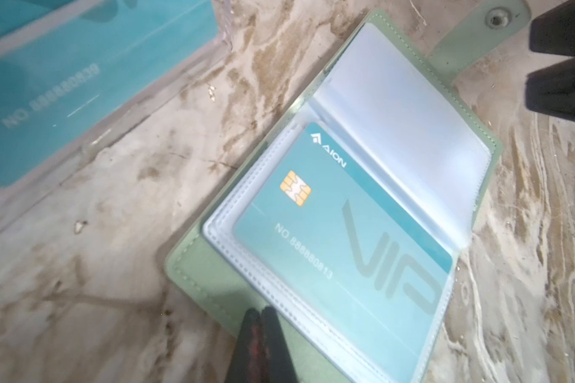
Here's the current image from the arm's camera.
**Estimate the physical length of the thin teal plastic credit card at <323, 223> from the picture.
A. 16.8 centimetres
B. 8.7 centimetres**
B.

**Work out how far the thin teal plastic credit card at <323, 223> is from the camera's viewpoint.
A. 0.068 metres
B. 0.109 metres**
B.

